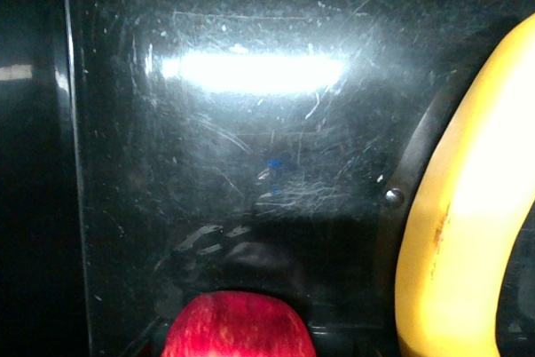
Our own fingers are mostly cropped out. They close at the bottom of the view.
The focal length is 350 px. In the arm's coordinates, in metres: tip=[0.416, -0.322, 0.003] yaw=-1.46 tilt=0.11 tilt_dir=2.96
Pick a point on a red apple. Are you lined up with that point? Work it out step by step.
Red apple: at (232, 346)
Spot straight below the gripper: (255, 338)
Error right in the picture ≈ -0.002 m
Error up in the picture ≈ 0.026 m, ignoring height (the point only appears below the landing spot because of the viewpoint)
Picture right, in the arm's axes = (cos(yaw), sin(yaw)) = (cos(-1.46), sin(-1.46)) = (0.111, -0.994)
Picture up, in the arm's axes = (-sin(yaw), cos(yaw)) = (0.994, 0.111)
Move = error right × picture right + error up × picture up = -0.002 × (0.111, -0.994) + 0.026 × (0.994, 0.111) = (0.026, 0.005) m
Goal = tip + move = (0.416, -0.322) + (0.026, 0.005) = (0.442, -0.317) m
Length of the move = √(0.026² + 0.005²) = 0.026 m
Lined up (within 0.02 m)? 0.026 ≥ 0.02, so no
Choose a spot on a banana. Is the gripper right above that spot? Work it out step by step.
Banana: at (469, 232)
Spot straight below the gripper: (255, 338)
Error right in the picture ≈ 0.084 m
Error up in the picture ≈ 0.061 m
Picture right, in the arm's axes = (cos(yaw), sin(yaw)) = (cos(-1.46), sin(-1.46)) = (0.111, -0.994)
Picture up, in the arm's axes = (-sin(yaw), cos(yaw)) = (0.994, 0.111)
Move = error right × picture right + error up × picture up = 0.084 × (0.111, -0.994) + 0.061 × (0.994, 0.111) = (0.070, -0.077) m
Goal = tip + move = (0.416, -0.322) + (0.070, -0.077) = (0.486, -0.399) m
Length of the move = √(0.070² + (-0.077)²) = 0.104 m
Lined up (within 0.02 m)? 0.104 ≥ 0.02, so no
